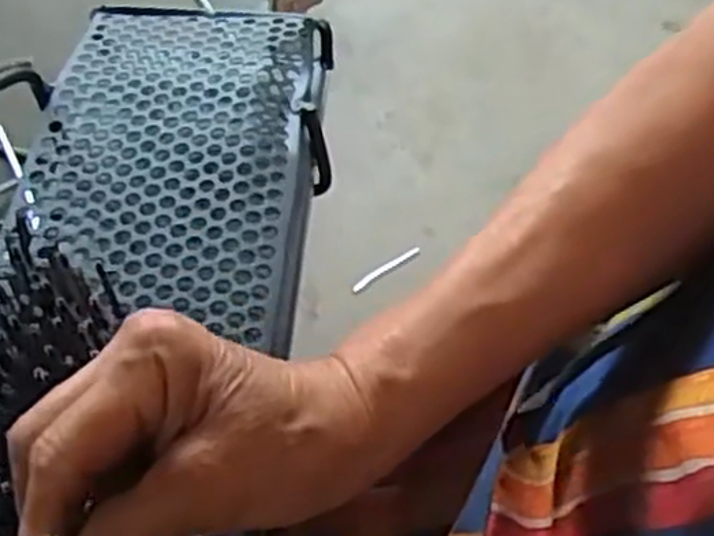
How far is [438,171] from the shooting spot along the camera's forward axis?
127.0 cm

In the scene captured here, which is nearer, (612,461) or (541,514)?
(612,461)

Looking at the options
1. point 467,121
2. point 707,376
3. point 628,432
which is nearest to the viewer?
point 707,376

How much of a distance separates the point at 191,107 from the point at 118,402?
0.854 ft

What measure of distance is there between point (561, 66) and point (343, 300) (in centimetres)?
53.0

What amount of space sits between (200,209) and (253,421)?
201 mm

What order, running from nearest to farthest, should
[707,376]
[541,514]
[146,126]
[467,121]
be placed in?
[707,376], [541,514], [146,126], [467,121]

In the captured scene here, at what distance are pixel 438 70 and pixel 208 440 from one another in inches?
46.37

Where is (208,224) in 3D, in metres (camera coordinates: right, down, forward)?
(-0.073, -0.021, 0.462)

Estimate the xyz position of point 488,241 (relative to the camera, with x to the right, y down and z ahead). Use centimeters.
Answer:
(4.6, -1.0, 33.9)

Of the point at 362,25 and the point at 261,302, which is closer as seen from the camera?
the point at 261,302

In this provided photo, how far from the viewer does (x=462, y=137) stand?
130.5 centimetres

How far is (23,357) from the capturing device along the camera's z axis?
38.0 cm

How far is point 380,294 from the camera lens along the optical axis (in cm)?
114.5

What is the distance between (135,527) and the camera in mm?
285

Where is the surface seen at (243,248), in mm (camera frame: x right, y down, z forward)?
(-55, -10, 456)

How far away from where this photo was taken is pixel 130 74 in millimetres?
524

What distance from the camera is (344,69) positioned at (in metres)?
1.403

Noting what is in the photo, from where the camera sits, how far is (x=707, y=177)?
33.8 cm

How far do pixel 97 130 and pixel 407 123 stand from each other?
0.872 metres

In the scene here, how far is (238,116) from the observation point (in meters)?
0.502

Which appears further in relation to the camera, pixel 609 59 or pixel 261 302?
pixel 609 59
